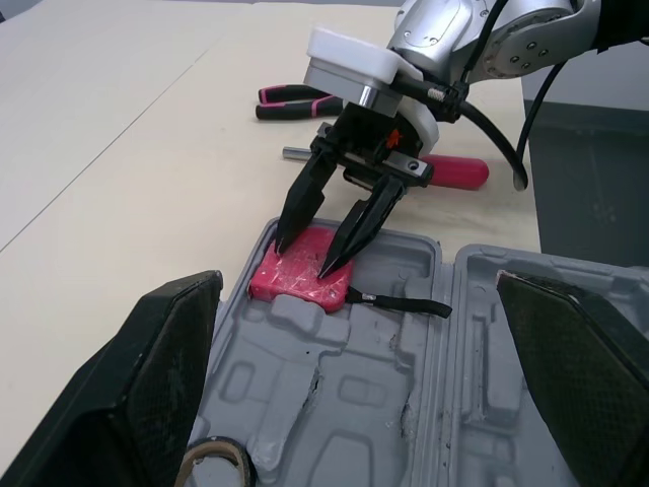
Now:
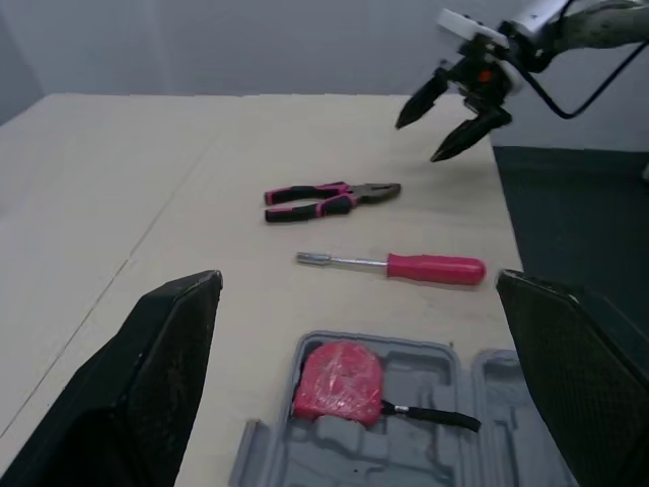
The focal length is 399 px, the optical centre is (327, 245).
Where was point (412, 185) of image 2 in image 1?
hidden
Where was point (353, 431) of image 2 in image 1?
[311, 313]
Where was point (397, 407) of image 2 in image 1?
[364, 295]
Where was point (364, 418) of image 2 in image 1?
[325, 302]
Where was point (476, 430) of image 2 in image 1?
[446, 317]
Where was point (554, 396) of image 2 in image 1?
on the gripper
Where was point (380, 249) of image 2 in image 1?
hidden
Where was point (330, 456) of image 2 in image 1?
[282, 336]
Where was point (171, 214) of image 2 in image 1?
[160, 110]
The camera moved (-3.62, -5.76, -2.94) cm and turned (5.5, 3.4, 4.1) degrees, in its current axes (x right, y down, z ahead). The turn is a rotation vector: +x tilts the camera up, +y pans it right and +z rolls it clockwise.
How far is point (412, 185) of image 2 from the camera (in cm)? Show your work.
Match in image 1: hidden, so can't triangulate
Depth by eye ≈ 46.6 cm
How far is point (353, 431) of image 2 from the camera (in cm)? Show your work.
Match in image 1: (311, 313)
Lens distortion: small
Without the rotation = (311, 313) rotated by (-5.5, -3.4, -4.1) degrees = (293, 355)
Shift in y = 355 - 431 = -76 px
Pixels from centre = 355 - 245 = 110 px
Depth = (focal length · move down - pixels from centre · move ahead) / shift = (399 · (-5.76) - 110 · (-2.94)) / (-76) = (-2298.24 - (-323.4)) / (-76) = -1974.84 / (-76) = 26.0 cm
